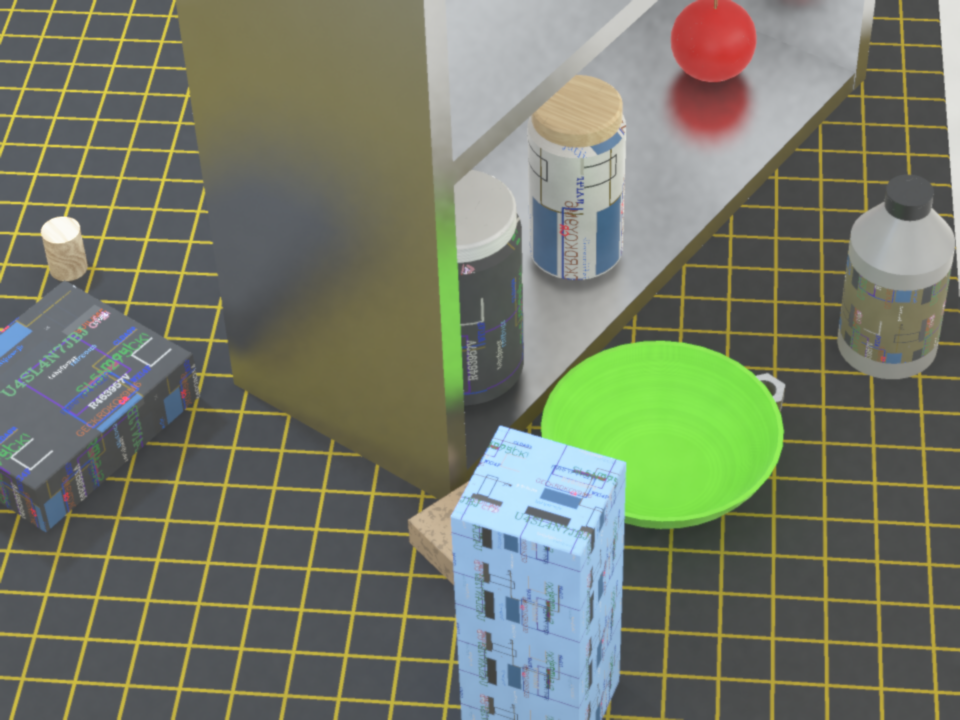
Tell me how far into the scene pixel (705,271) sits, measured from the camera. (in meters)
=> 1.60 m
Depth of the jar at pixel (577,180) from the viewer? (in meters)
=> 1.50 m
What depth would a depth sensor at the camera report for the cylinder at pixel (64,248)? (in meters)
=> 1.59 m
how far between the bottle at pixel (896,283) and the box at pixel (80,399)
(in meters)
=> 0.53 m
